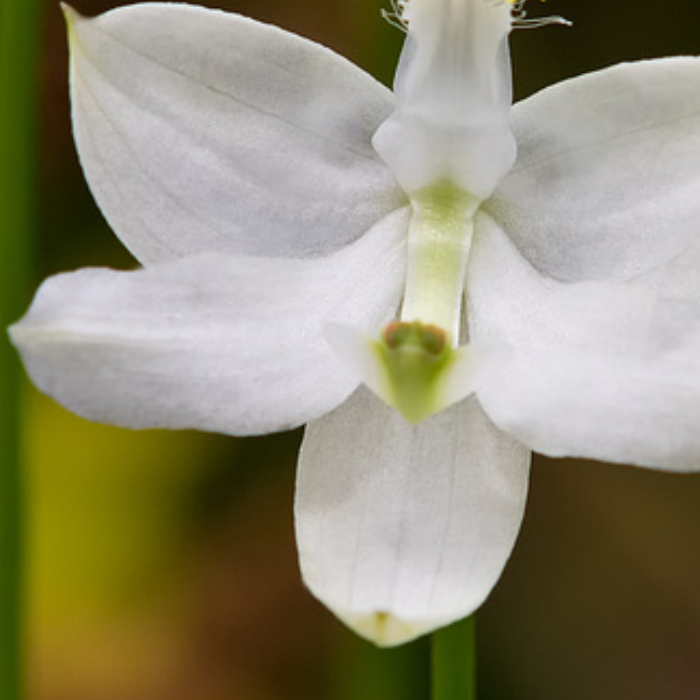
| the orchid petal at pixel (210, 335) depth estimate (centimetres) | 12 |
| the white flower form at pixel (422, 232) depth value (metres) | 0.13 |
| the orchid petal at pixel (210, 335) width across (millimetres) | 8 |
